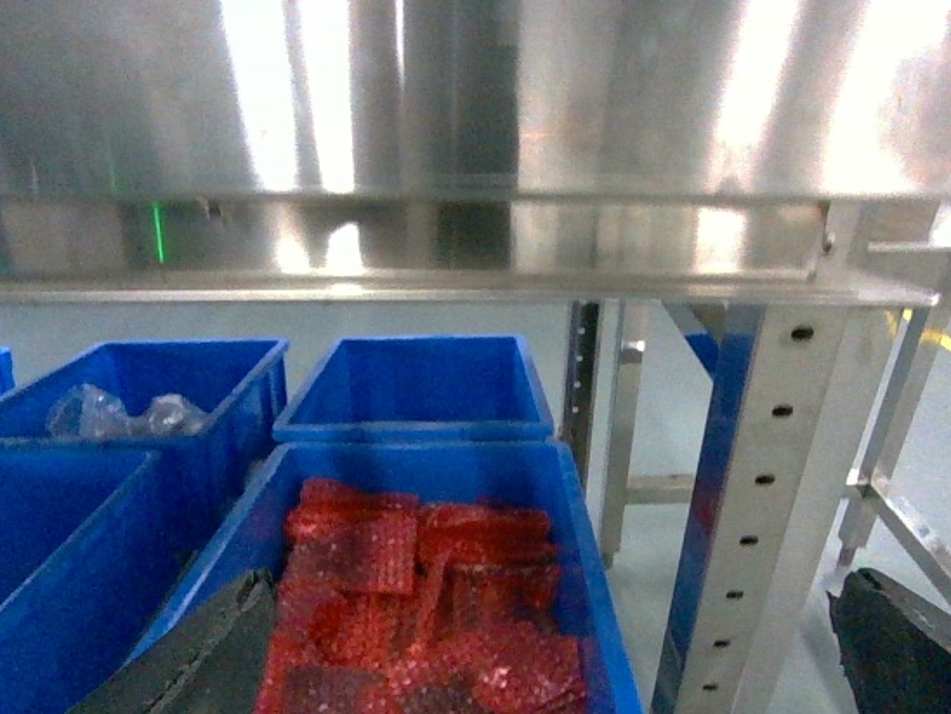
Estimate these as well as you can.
Should you shift left or right to be lined up with the perforated post near (754, 523)?
[1] right
[2] left
-> 1
Approach-axis distance from fingertips to the perforated post near (754, 523), please.
[1] 111 millimeters
[2] 282 millimeters
[3] 177 millimeters
[4] 69 millimeters
-> 2
